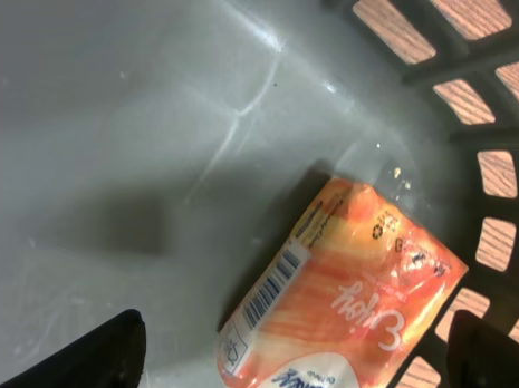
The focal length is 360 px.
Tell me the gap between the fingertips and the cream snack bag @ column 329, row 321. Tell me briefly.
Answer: About 3.2 centimetres from the cream snack bag.
